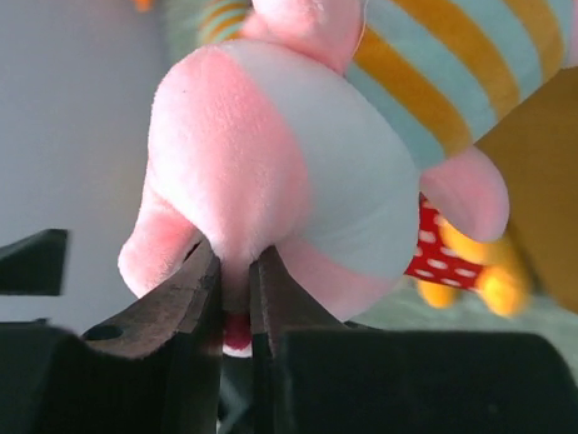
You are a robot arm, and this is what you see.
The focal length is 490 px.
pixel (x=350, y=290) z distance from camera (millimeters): 151
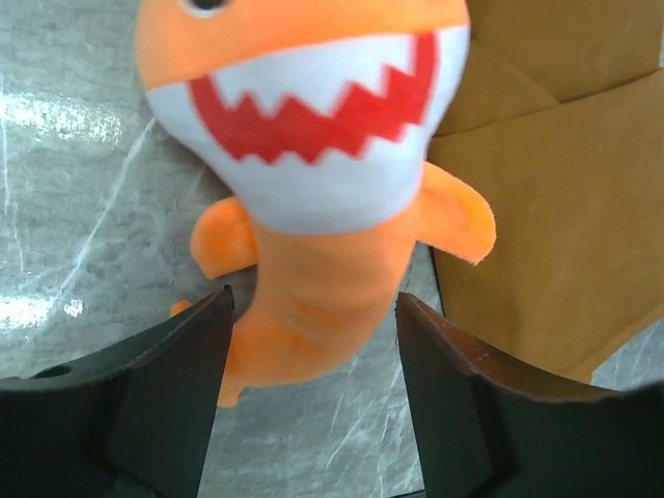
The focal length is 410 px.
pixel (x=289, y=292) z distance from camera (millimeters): 159
